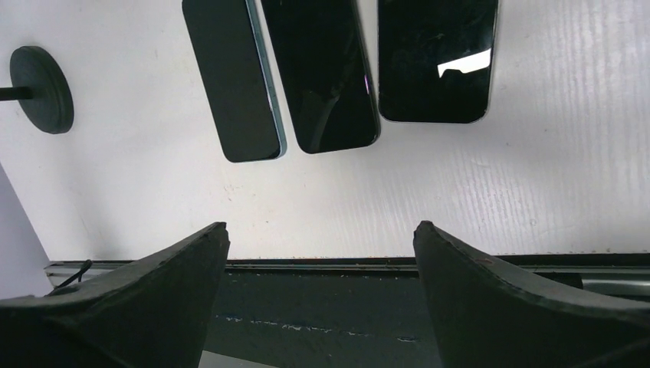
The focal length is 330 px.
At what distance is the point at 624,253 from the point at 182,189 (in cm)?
39.1

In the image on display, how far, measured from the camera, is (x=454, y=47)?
0.650 ft

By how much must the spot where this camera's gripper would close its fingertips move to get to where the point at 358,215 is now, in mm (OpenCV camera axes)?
(29, 6, 129)

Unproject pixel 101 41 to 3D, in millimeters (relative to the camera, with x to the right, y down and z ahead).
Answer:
(-246, -160, 359)

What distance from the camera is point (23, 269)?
648 millimetres

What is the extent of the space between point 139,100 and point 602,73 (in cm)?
40.0

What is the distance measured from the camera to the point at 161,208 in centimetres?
41.0

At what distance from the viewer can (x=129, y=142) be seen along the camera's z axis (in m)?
0.397

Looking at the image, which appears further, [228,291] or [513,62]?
[228,291]

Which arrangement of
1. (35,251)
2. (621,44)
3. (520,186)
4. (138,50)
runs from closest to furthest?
1. (621,44)
2. (520,186)
3. (138,50)
4. (35,251)

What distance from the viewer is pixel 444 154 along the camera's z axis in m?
0.229

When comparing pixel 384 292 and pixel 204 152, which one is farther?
pixel 204 152

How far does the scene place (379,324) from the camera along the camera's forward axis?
306 millimetres

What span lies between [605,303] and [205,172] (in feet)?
1.137

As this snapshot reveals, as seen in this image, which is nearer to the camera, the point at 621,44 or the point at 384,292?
the point at 621,44

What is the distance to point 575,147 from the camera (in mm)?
192

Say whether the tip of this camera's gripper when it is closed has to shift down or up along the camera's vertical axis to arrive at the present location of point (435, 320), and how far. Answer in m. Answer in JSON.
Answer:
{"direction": "down", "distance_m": 0.032}

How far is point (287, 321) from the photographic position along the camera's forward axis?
0.366m

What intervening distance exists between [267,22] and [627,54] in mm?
225

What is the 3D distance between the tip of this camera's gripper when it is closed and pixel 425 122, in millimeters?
118

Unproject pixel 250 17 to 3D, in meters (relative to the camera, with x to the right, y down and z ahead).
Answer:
(-0.059, -0.133, 0.259)

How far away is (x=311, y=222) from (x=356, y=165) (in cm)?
7.5

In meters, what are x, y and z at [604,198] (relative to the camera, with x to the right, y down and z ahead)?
(0.165, 0.007, 0.194)

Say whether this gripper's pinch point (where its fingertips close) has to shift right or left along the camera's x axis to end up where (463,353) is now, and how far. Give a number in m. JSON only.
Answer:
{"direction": "right", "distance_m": 0.043}

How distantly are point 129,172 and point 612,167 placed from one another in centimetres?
47.2

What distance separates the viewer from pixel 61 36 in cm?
39.1

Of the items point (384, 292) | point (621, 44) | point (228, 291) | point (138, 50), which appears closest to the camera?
point (621, 44)
